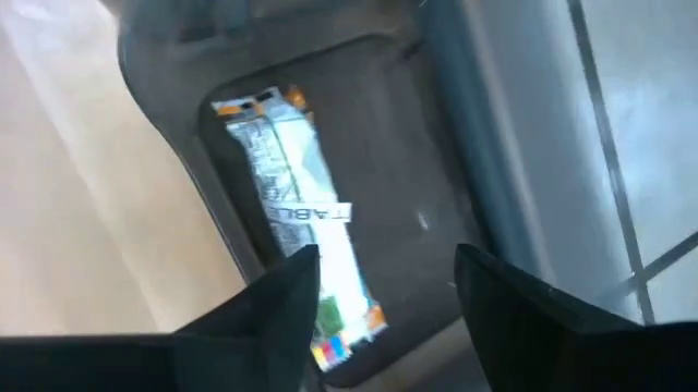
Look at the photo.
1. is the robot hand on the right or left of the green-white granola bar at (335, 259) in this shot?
right
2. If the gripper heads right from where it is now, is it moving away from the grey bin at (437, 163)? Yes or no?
no
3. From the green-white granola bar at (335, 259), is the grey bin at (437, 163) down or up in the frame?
up
